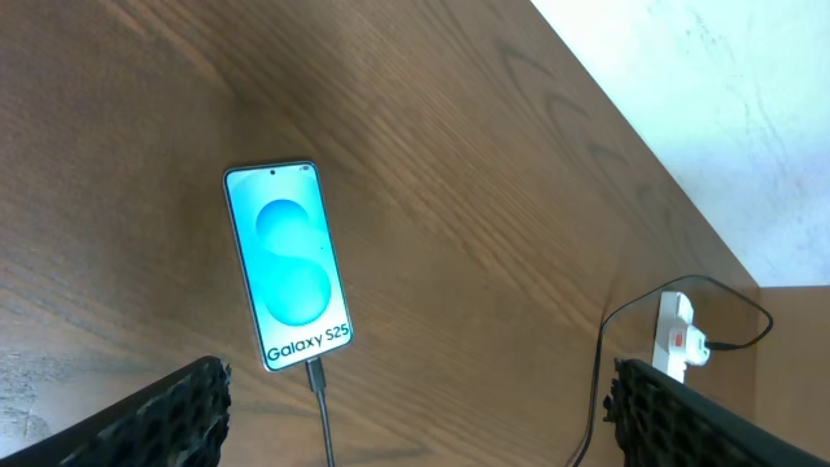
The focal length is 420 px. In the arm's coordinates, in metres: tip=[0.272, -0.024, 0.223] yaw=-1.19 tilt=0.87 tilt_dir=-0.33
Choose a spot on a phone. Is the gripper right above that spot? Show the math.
Phone: pixel (275, 193)
Where the gripper would land: (202, 327)
Offset right in the image ≈ 0.040 m
Offset up in the image ≈ 0.094 m
Image right, in the arm's axes = (cos(yaw), sin(yaw)) = (cos(-1.19), sin(-1.19)) = (0.372, -0.928)
Image up, in the arm's axes = (-sin(yaw), cos(yaw)) = (0.928, 0.372)
Move = offset right × image right + offset up × image up = 0.040 × (0.372, -0.928) + 0.094 × (0.928, 0.372) = (0.102, -0.002) m
New position = tip + move = (0.272, -0.024) + (0.102, -0.002) = (0.374, -0.026) m
Length of the move = √(0.102² + (-0.002)²) = 0.102 m
Lined up (within 0.02 m)? 0.102 ≥ 0.02, so no
